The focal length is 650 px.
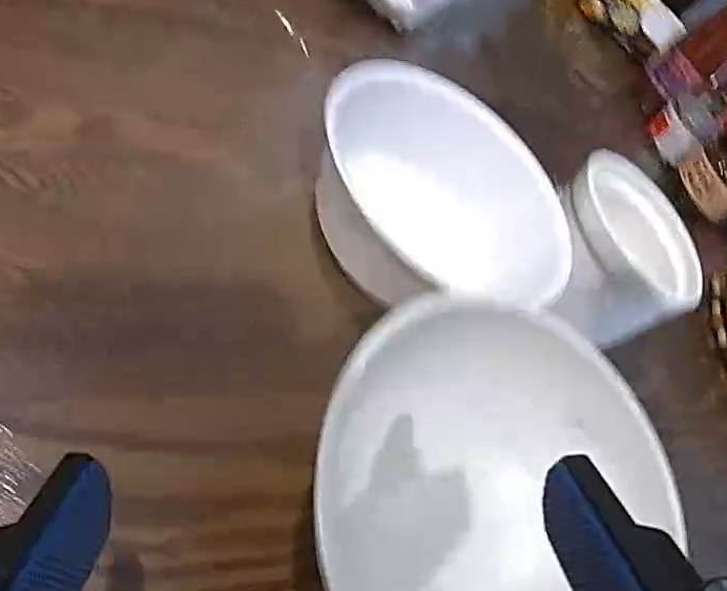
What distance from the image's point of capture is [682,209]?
1.596 ft

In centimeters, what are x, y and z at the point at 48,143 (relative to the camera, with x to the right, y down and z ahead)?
(-11.1, -5.4, 20.4)

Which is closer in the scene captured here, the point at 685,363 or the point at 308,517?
the point at 308,517

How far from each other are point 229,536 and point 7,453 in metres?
0.066

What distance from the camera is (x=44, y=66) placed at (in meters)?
0.219

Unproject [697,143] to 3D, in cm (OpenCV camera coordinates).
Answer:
(28.2, -12.7, 48.1)

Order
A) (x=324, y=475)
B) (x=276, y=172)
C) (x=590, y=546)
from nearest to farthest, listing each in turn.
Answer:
1. (x=590, y=546)
2. (x=324, y=475)
3. (x=276, y=172)

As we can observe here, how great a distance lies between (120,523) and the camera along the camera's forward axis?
0.515 ft

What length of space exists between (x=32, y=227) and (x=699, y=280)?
282 mm

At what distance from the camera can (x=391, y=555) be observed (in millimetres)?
182

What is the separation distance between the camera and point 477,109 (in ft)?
0.885

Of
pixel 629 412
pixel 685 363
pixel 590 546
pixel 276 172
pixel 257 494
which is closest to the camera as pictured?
pixel 590 546

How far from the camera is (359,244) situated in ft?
0.746

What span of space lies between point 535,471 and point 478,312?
0.217 ft

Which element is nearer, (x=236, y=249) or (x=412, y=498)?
(x=412, y=498)

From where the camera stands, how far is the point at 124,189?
0.212 metres

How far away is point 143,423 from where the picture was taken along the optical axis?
175 millimetres

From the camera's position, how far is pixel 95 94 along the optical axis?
0.226 metres

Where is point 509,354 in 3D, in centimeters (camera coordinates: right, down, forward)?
(4.7, 1.9, 20.4)

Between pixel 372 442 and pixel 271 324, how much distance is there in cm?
6.1

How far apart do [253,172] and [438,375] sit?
0.112m

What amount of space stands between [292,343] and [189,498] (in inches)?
2.65

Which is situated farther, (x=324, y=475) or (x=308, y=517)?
(x=308, y=517)
